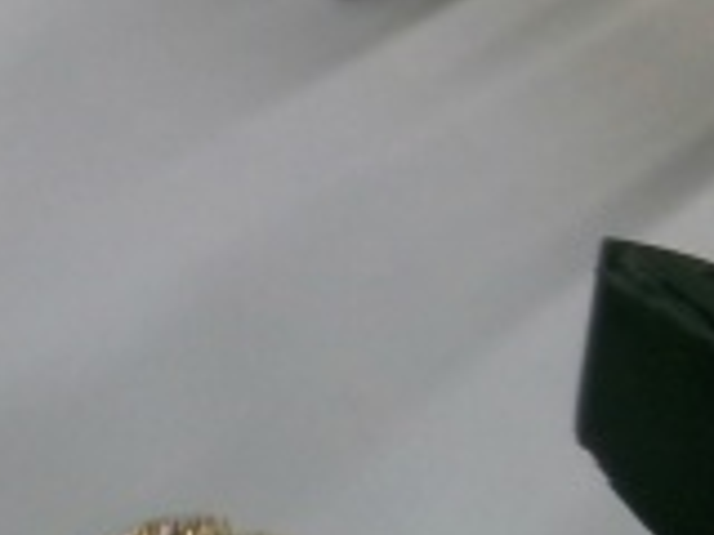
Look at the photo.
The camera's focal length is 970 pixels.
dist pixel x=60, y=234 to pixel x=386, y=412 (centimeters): 7.3
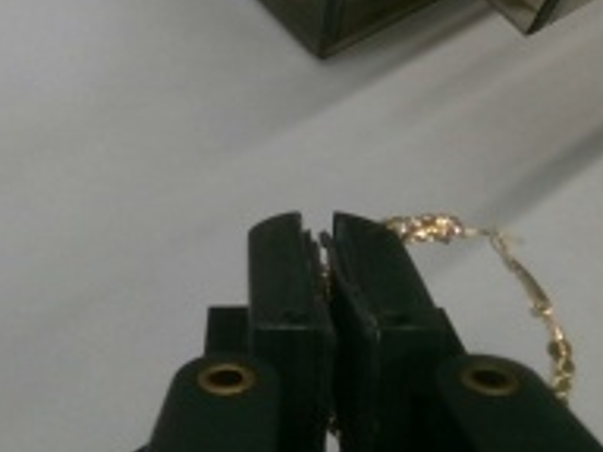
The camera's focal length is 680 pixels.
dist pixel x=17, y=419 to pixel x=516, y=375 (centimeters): 14.5
